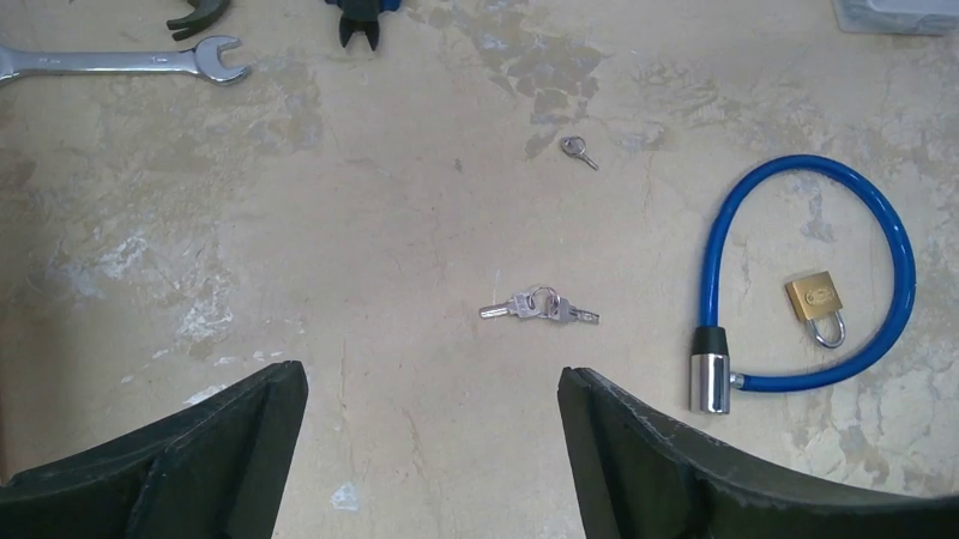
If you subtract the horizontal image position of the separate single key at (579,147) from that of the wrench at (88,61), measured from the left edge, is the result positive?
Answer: no
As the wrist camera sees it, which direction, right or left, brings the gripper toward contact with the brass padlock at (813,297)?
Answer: right
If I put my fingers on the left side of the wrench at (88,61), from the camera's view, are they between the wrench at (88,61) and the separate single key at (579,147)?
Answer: no
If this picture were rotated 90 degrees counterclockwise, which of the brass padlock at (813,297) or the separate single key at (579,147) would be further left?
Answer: the separate single key
